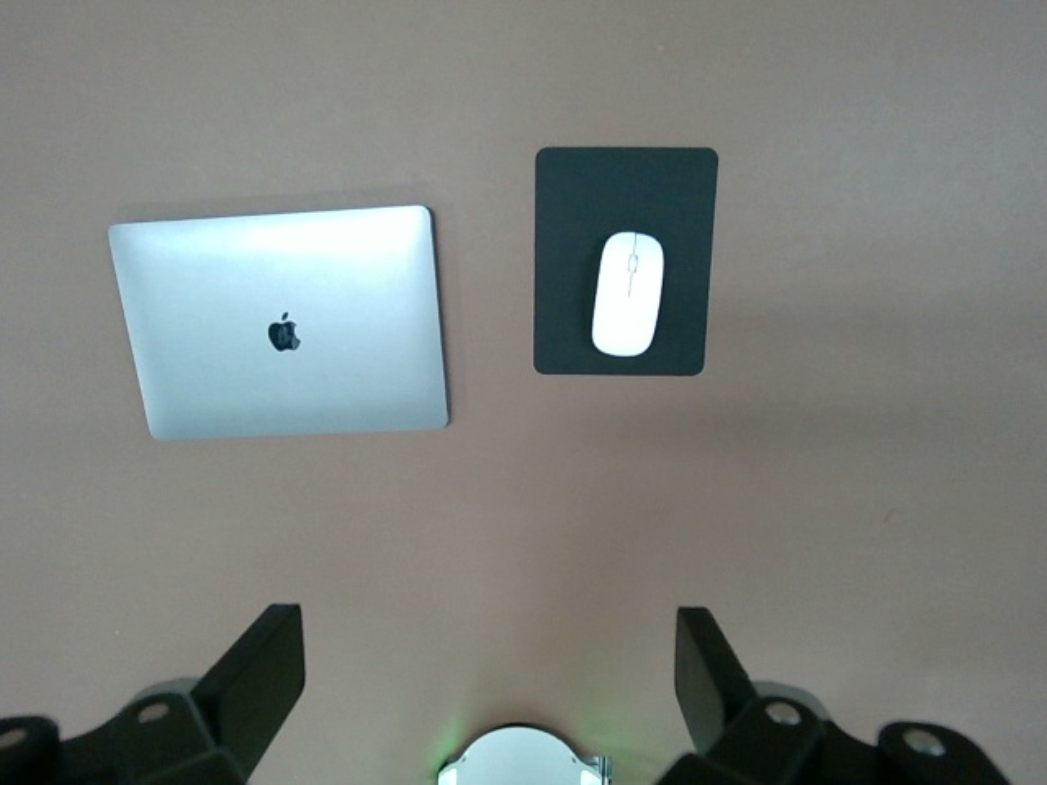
Operator: For the silver laptop to have a smaller x coordinate than the mouse, which way must the x-axis increase across the image: right or left?
Robot: right
Operator: Would making a life-size cutout of the mouse as large as the silver laptop really is require scaling it down?
Robot: no
Operator: If the arm was aimed at the mouse but stopped at the silver laptop, on which side of its target did it miss, right or left?
Robot: left
